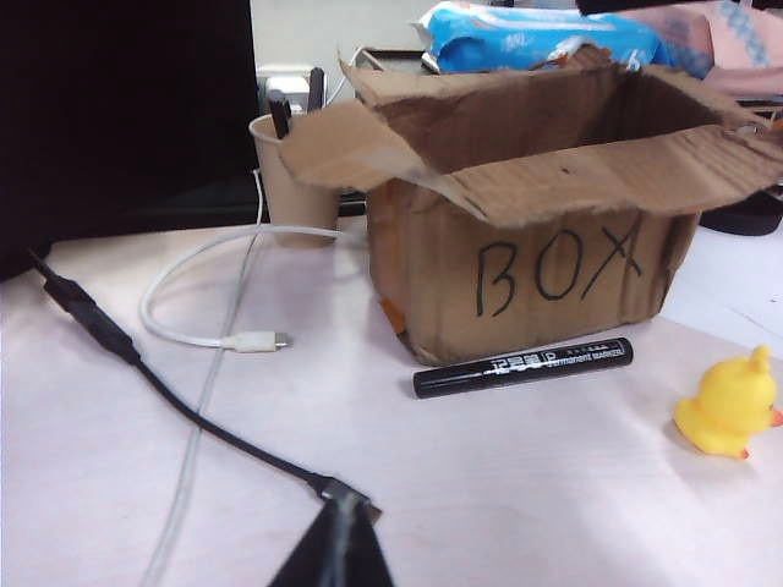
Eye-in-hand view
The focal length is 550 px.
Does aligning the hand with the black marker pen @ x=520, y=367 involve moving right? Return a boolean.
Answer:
true
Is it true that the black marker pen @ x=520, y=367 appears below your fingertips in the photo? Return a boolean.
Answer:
false
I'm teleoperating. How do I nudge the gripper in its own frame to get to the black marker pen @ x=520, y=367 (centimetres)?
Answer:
right by 7.6 cm, down by 11.3 cm, forward by 19.7 cm
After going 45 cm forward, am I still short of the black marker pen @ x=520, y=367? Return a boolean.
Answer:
false
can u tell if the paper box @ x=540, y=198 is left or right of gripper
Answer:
right
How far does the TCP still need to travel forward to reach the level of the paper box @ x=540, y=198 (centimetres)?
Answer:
approx. 16.5 cm
